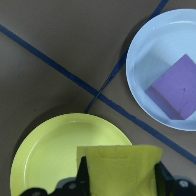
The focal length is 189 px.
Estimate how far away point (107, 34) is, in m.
0.309
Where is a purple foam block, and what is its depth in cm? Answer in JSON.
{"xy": [182, 87], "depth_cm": 22.8}
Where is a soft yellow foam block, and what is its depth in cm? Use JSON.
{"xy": [119, 169], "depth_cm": 14.2}
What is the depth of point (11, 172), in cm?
26.9
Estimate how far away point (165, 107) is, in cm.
25.4
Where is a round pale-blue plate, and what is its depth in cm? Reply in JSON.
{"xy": [154, 45], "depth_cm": 29.8}
